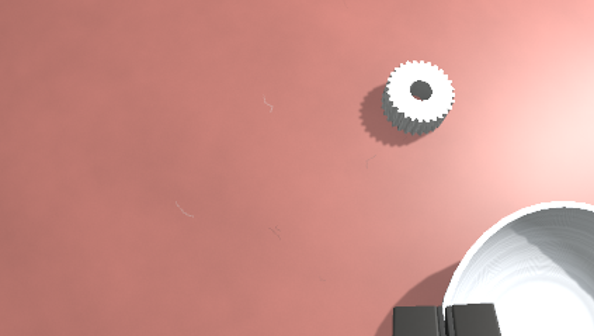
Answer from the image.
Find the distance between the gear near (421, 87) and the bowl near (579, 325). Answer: 6.2 in
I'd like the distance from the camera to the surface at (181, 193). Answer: 10.8 in
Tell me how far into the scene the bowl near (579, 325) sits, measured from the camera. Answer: 9.8 in
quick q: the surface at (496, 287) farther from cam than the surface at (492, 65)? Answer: Nope
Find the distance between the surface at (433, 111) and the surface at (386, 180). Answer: 1.7 in
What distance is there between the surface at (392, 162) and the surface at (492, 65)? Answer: 3.6 in
